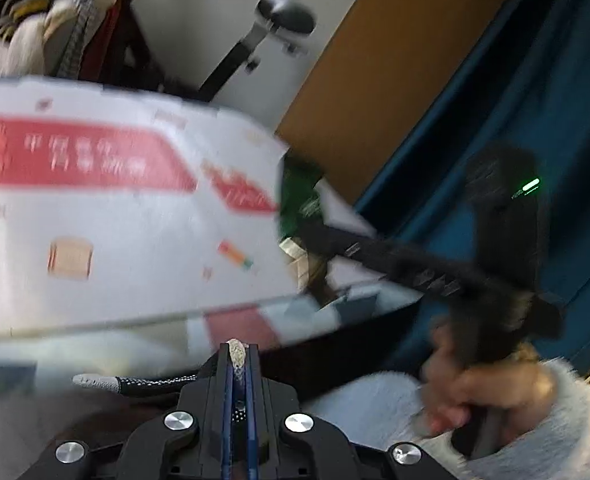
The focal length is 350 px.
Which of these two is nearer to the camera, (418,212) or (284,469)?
(284,469)

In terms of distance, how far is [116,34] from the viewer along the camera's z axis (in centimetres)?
99.4

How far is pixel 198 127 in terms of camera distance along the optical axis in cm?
64.1

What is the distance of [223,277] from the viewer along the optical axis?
0.365 meters

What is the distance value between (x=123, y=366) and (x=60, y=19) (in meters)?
0.776

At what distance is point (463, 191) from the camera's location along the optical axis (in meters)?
0.738

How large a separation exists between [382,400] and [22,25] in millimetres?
980

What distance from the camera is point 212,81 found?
112.1cm

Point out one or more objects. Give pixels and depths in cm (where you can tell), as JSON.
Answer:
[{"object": "blue curtain", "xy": [581, 83]}, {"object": "black dotted sock", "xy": [147, 383], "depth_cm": 24.4}]

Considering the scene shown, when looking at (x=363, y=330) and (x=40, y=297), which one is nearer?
(x=40, y=297)

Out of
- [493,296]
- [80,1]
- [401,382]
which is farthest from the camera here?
[80,1]

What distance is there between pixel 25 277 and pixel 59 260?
0.038 meters

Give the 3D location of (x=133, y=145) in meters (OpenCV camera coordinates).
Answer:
(-0.233, -0.143, 0.467)

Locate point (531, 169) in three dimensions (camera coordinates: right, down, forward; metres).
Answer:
(0.134, -0.041, 0.161)

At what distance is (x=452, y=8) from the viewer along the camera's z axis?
66.8 centimetres

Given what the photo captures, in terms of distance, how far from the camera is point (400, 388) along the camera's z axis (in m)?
0.398

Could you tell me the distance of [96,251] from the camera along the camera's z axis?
29.2 centimetres

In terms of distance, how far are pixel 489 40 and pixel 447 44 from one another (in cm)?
11.8
